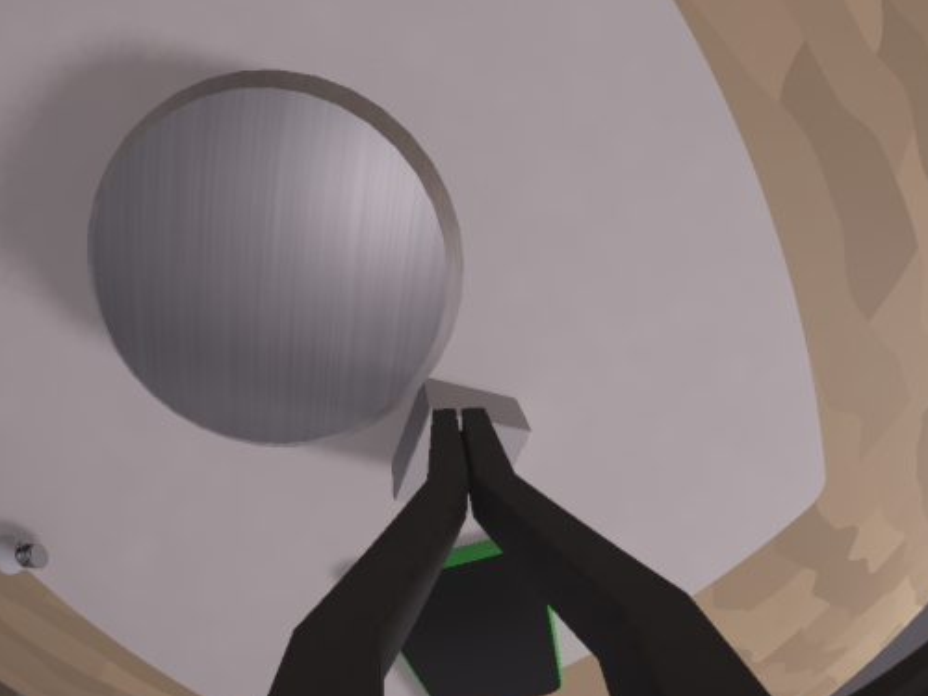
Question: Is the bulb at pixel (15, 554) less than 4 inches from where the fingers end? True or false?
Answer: False.

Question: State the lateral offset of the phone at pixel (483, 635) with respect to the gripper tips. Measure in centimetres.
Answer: 2.1 to the right

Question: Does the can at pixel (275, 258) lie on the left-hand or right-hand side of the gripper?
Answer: left

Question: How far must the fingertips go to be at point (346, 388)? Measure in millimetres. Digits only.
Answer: 25

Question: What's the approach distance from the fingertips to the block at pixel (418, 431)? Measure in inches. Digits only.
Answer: 1.0

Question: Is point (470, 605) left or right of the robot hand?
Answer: right

